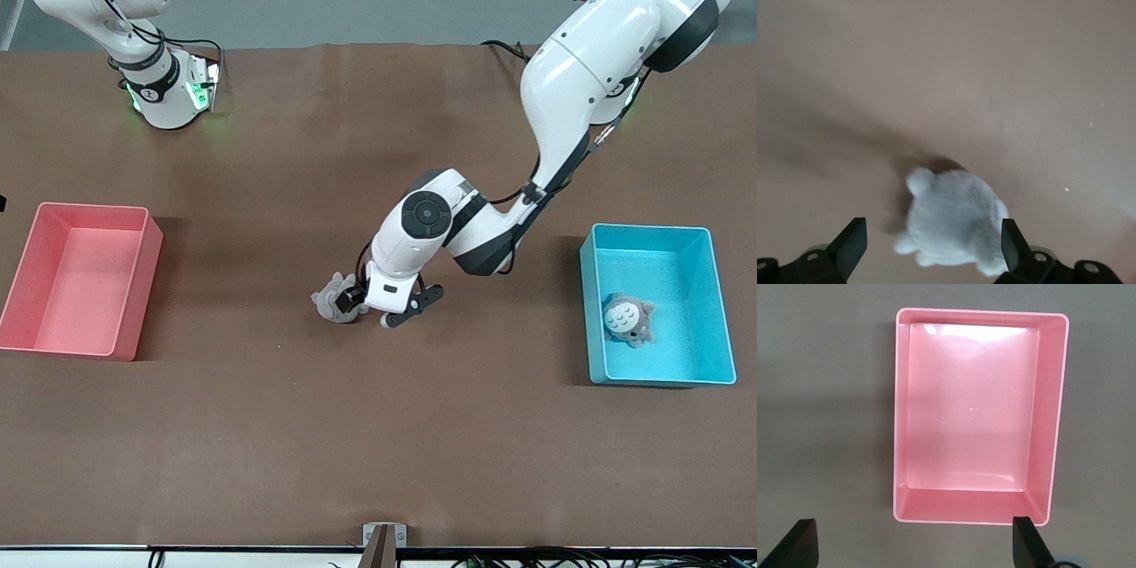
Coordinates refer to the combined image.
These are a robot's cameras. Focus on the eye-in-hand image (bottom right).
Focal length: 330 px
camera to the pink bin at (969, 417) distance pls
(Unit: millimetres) I'd estimate 582 millimetres.
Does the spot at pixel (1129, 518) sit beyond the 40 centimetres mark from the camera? Yes
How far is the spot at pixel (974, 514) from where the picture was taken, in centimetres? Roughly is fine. 54 centimetres from the camera.
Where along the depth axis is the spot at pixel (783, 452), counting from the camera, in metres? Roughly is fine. Roughly 0.59 metres.
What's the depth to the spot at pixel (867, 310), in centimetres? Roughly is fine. That's 53 centimetres.
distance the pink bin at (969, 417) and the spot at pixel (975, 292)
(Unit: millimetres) Straight line: 210 millimetres.
